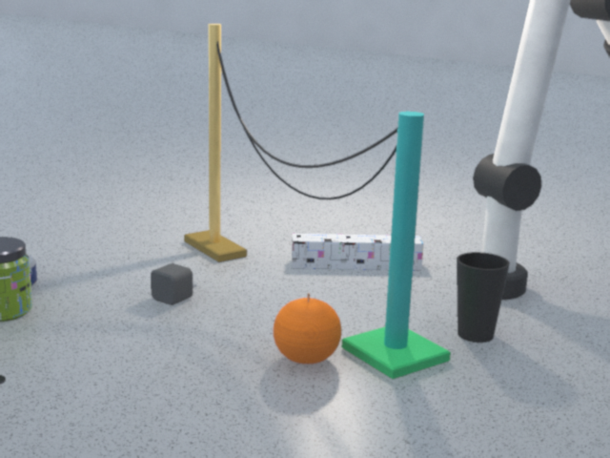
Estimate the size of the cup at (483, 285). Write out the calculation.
Actual span ≈ 11.5 cm
Edge pixels: (483, 252), (483, 342)
Apparent span = 342 - 252 = 90 px
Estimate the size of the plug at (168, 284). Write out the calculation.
Actual span ≈ 6.1 cm
Edge pixels: (151, 284), (195, 284)
Apparent span = 195 - 151 = 44 px
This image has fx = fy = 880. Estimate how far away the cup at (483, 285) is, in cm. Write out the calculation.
Depth = focal length * actual span / apparent span = 880 * 11.5 / 90 = 112.4 cm
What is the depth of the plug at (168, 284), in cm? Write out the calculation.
Depth = focal length * actual span / apparent span = 880 * 6.1 / 44 = 122.0 cm
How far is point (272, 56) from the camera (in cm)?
384.8
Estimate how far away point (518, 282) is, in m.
1.256
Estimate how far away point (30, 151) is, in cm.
203.7
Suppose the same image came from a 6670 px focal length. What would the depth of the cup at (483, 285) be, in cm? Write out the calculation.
Depth = focal length * actual span / apparent span = 6670 * 11.5 / 90 = 852.3 cm
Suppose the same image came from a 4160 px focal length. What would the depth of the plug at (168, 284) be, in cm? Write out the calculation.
Depth = focal length * actual span / apparent span = 4160 * 6.1 / 44 = 576.7 cm
